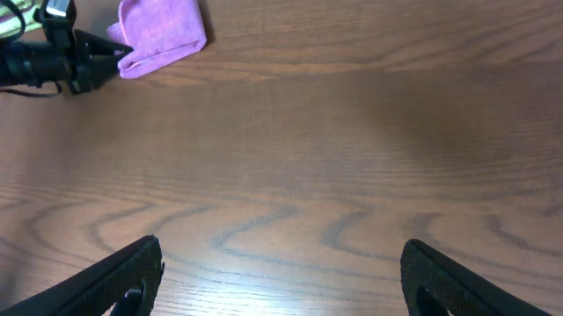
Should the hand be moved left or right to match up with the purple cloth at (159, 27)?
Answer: Left
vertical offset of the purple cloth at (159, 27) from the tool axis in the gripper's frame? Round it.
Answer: 3 in up
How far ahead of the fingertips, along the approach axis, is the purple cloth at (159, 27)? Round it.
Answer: 16 in
